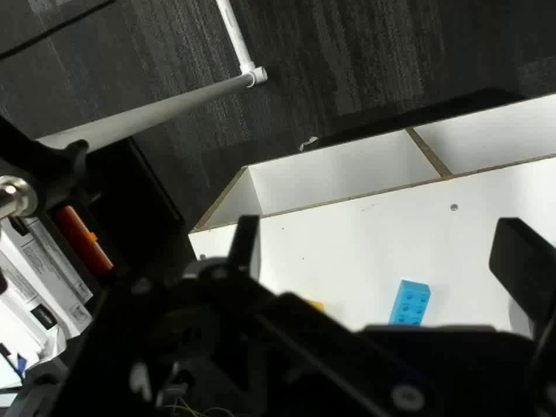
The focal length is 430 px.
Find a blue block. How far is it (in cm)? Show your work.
Pixel: (411, 303)
Opposite edges: (394, 300), (426, 309)
Size in pixels = sqrt((426 - 394)^2 + (309 - 300)^2) = 33 px
Physical size: about 3.7 cm
Distance from the camera = focal length * physical size / size in pixels = 430 * 3.7 / 33 = 48.2 cm
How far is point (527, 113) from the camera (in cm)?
59.1
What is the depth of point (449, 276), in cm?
49.9
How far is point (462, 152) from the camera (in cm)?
62.7
